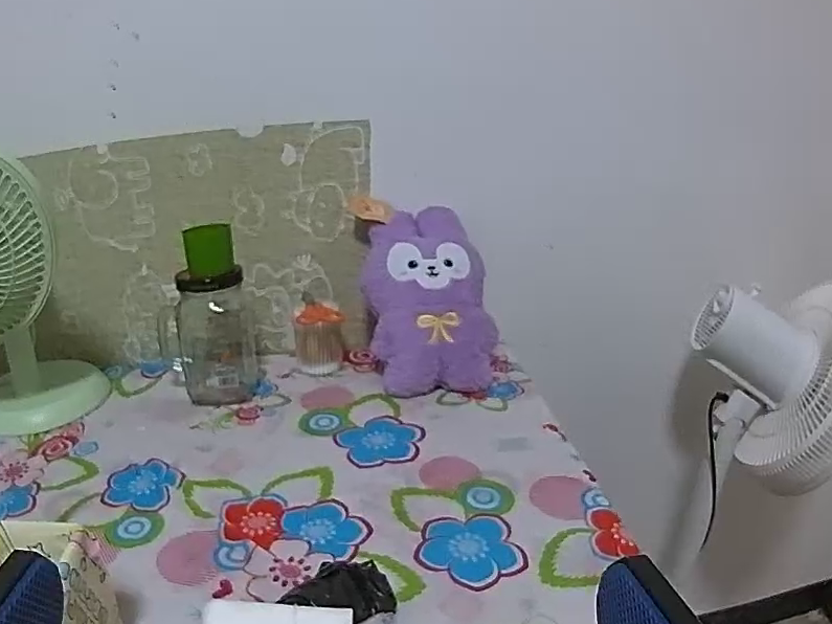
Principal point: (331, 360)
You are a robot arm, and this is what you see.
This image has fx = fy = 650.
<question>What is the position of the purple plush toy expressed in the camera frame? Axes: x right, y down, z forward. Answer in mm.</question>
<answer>(104, -109, 690)</answer>
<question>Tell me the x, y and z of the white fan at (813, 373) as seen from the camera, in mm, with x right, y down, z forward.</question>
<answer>(592, -3, 625)</answer>
